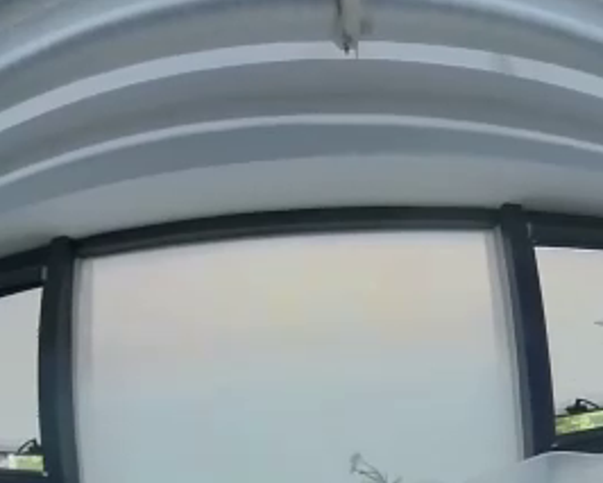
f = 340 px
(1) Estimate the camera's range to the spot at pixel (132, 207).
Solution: 105.5 centimetres
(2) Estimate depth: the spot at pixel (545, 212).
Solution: 107.8 centimetres
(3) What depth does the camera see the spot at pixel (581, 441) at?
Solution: 74.9 centimetres
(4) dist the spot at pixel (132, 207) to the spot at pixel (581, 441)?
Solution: 161.9 centimetres
